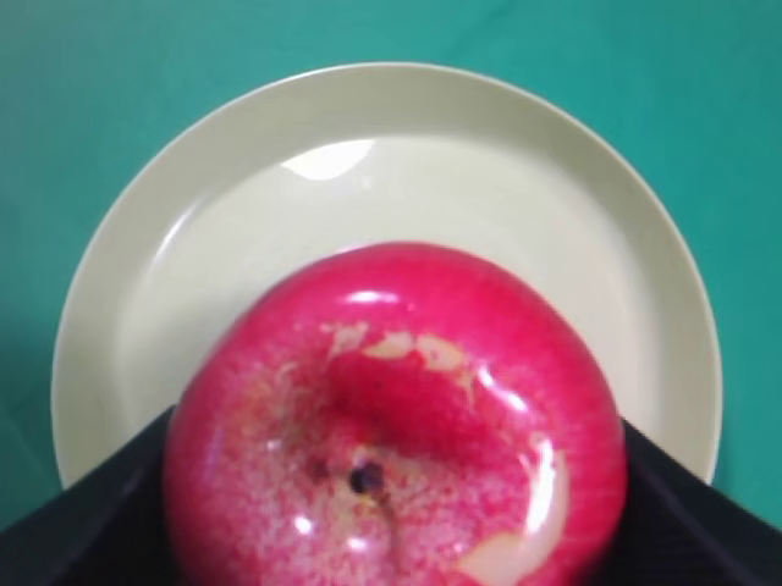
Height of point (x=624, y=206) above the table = 15 mm.
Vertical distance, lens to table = 188 mm.
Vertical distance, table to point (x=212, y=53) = 0 mm.
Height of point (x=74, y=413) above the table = 18 mm.
